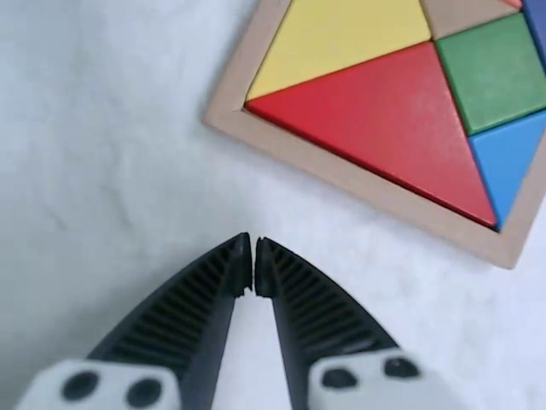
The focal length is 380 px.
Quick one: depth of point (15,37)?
14.9 cm
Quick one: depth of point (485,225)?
15.5 cm
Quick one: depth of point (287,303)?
10.2 cm
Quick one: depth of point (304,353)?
8.5 cm
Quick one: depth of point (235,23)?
15.7 cm
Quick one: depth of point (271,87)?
15.0 cm
